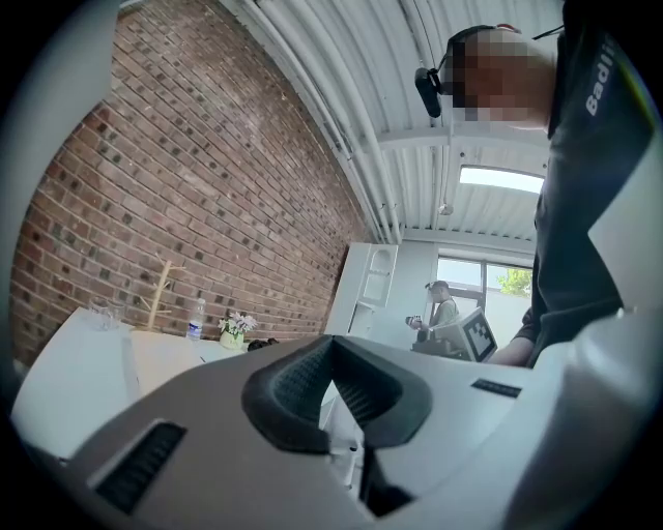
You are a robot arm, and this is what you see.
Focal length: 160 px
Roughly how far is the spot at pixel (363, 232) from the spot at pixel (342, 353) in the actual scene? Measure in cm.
229.7
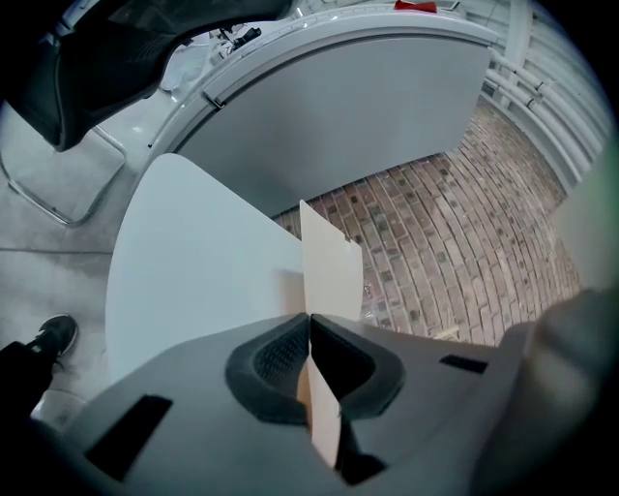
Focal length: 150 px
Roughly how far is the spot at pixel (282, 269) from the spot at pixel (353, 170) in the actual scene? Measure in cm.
53.8
